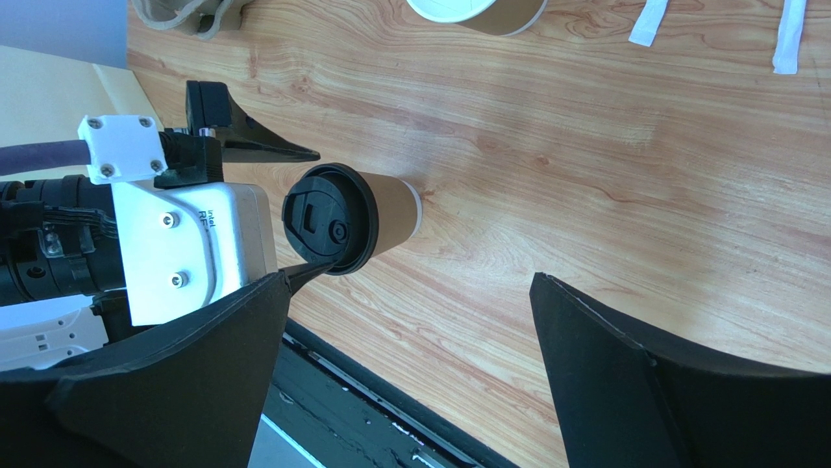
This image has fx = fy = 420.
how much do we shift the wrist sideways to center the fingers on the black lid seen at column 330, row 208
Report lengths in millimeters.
Left by 59mm
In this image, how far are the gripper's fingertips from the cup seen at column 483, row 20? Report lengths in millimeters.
Approx. 197mm
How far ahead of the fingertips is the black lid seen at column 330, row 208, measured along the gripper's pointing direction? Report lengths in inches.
Approx. 5.2in
